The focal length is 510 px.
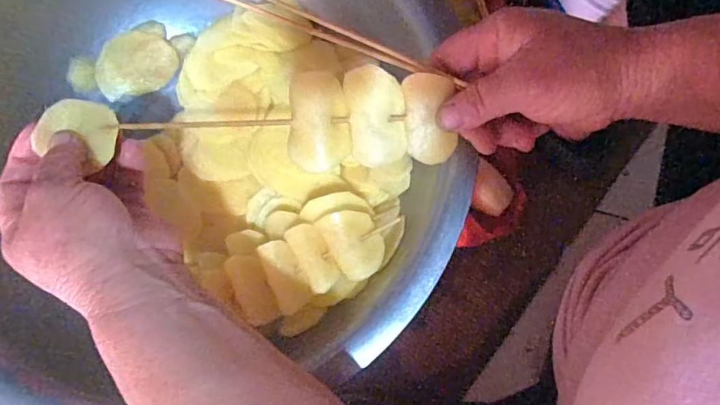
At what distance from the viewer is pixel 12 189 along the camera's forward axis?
303 millimetres

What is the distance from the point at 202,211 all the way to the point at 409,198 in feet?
0.577

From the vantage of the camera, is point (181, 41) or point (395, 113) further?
point (181, 41)

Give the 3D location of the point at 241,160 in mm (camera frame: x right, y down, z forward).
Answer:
(-101, -36, 436)

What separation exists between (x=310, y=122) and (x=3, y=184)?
184 millimetres

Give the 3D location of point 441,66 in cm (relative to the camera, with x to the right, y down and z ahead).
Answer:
(5.0, -8.3, 31.0)

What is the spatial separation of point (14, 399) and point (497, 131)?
336 millimetres

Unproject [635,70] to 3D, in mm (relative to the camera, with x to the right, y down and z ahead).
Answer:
(148, -71, 269)

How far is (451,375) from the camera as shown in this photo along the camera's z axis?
632 millimetres

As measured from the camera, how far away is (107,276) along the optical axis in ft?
0.836

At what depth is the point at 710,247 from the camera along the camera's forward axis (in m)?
0.192

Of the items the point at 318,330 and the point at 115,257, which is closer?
the point at 115,257

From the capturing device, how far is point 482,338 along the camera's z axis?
0.652 m

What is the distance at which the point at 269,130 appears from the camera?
436 millimetres

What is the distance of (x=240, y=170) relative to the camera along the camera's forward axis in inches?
17.15

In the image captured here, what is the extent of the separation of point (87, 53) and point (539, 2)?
59.1 cm

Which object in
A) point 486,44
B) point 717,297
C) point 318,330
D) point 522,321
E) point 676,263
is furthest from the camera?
point 522,321

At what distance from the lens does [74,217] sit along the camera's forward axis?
0.259 meters

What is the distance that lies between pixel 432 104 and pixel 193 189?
233 mm

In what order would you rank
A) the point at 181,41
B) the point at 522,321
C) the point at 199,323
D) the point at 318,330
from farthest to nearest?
the point at 522,321, the point at 181,41, the point at 318,330, the point at 199,323

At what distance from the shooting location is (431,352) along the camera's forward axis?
63.7cm

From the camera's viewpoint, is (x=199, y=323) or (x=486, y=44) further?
(x=486, y=44)
